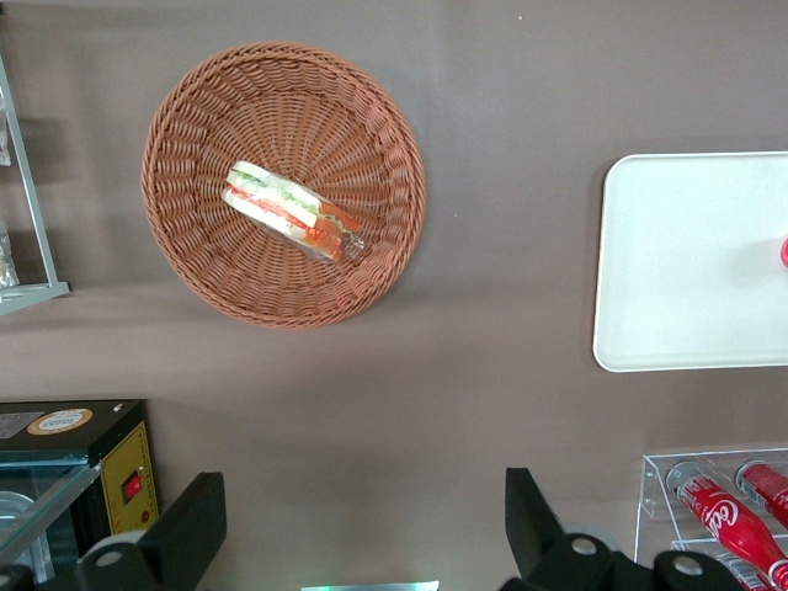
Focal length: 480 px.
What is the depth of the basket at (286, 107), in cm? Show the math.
True span ≈ 29.4 cm
Opposite edges: (283, 43), (283, 328)
Span in the image = 328 - 43 = 285 px
Distance = focal length * true span / span in the image = 480 * 29.4 / 285 = 49.5 cm
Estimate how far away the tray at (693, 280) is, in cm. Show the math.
True span ≈ 26.6 cm
Opposite edges: (690, 154), (690, 367)
Span in the image = 367 - 154 = 213 px
Distance = focal length * true span / span in the image = 480 * 26.6 / 213 = 59.9 cm
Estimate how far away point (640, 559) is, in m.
0.69
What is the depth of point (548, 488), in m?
0.66
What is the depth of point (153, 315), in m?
0.58
